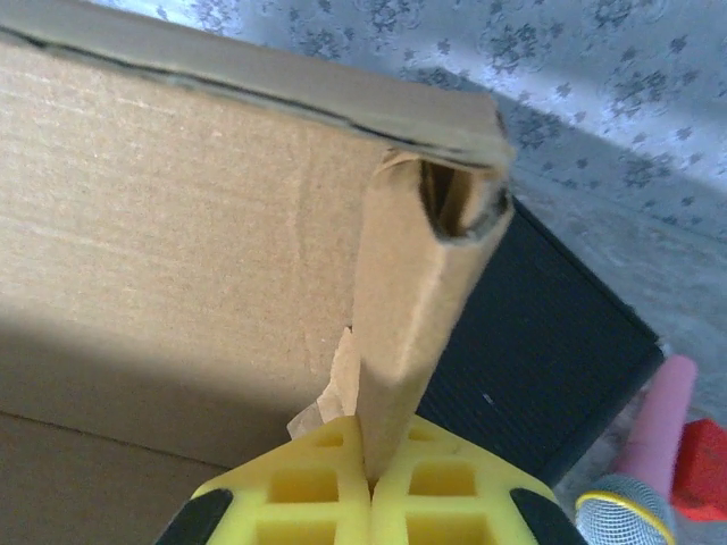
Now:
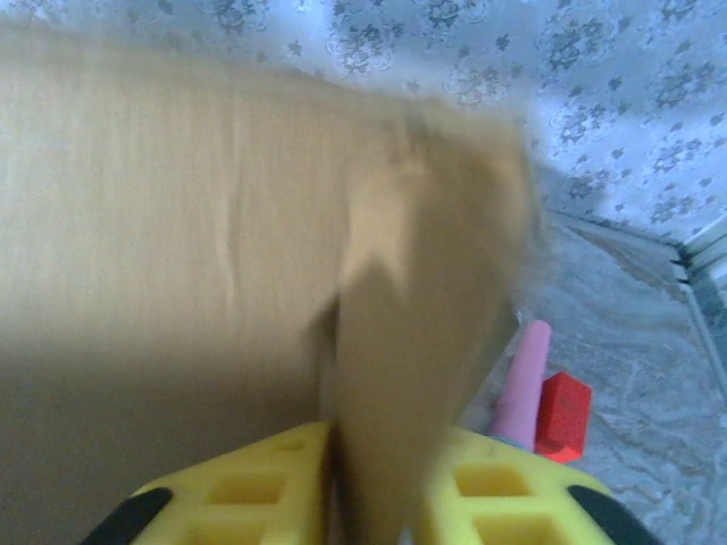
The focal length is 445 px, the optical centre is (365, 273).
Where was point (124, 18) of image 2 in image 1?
[285, 16]
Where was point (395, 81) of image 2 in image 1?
[544, 83]
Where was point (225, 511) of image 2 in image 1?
on the gripper
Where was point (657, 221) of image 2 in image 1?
out of view
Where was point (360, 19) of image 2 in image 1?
[517, 18]
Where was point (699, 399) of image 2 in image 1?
out of view
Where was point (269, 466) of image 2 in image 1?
on the gripper
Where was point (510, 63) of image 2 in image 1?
[684, 67]
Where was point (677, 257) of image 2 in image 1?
out of view
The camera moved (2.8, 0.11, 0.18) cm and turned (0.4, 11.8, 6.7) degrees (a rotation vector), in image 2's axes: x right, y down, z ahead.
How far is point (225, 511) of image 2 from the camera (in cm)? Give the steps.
In image 1: it moves with the camera, so can't triangulate
Estimated depth ≈ 6.0 cm
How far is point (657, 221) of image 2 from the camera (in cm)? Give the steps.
In image 1: out of view, so can't triangulate
Estimated depth ≈ 54.3 cm
